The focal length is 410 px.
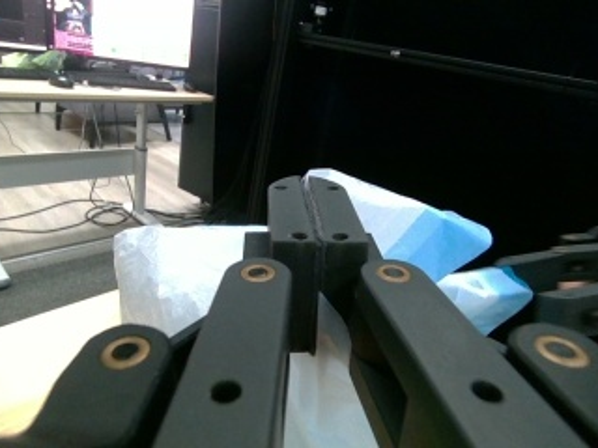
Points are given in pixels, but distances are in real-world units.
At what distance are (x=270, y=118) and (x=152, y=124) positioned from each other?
263.8 cm

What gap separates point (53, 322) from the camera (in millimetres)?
501

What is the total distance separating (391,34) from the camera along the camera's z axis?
4.530 feet

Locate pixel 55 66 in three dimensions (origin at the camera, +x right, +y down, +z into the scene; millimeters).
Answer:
(-960, -622, 1537)

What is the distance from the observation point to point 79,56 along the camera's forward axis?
5.475 ft

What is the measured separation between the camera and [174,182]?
2780mm

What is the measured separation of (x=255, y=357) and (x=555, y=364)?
4.3 centimetres

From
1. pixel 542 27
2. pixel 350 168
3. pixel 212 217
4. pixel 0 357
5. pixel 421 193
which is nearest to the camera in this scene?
pixel 0 357

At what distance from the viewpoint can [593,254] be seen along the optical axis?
236 millimetres

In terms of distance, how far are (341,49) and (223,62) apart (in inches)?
20.06

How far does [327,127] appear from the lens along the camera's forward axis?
5.455 ft

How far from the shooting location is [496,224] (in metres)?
1.299

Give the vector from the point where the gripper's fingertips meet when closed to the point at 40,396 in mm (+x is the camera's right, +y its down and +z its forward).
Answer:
(-266, 183, 295)

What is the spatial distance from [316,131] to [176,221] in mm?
993

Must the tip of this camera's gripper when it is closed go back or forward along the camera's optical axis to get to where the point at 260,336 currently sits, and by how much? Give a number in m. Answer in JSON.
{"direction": "back", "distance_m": 0.046}

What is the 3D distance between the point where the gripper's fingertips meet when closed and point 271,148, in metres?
1.629

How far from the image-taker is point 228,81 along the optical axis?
5.565ft

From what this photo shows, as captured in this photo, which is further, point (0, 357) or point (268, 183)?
point (268, 183)

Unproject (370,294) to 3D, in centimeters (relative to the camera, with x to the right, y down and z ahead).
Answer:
(1.3, 1.2, 7.2)

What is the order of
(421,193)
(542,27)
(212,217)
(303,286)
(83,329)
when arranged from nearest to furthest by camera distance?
(303,286) < (83,329) < (542,27) < (421,193) < (212,217)

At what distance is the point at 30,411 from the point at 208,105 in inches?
66.62

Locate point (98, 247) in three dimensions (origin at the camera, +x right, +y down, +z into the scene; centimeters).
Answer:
(-93.6, 10.9, 183.8)

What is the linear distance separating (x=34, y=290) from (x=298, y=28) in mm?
1413

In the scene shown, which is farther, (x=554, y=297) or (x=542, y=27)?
(x=542, y=27)

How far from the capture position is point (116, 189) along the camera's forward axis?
2.462 metres

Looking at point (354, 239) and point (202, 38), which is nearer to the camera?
point (354, 239)

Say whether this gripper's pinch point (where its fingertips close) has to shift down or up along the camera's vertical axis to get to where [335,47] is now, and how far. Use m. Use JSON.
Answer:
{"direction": "up", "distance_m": 0.620}
